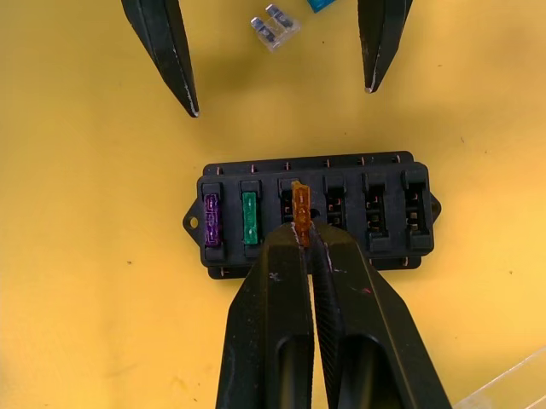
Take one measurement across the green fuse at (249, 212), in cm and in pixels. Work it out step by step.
Real size ≈ 1.9 cm
Endpoints: (249, 192), (251, 243)
Size in pixels = √((251 − 249)² + (243 − 192)²) = 51 px
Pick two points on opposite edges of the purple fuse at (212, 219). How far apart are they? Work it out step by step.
Real size ≈ 2.0 cm
Endpoints: (212, 193), (212, 246)
Size in pixels = 246 − 193 = 53 px
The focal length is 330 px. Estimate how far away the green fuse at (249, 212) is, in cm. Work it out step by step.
Distance = focal length × real size / size in pixels = 330 × 1.9 / 51 = 12.3 cm
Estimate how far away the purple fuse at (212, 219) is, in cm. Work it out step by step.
Distance = focal length × real size / size in pixels = 330 × 2.0 / 53 = 12.5 cm
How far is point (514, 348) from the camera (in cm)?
14.2
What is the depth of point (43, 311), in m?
0.151
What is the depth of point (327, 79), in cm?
15.7
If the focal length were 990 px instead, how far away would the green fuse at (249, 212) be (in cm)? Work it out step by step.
Distance = focal length × real size / size in pixels = 990 × 1.9 / 51 = 36.9 cm
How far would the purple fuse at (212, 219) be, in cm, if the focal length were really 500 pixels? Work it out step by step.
Distance = focal length × real size / size in pixels = 500 × 2.0 / 53 = 18.9 cm
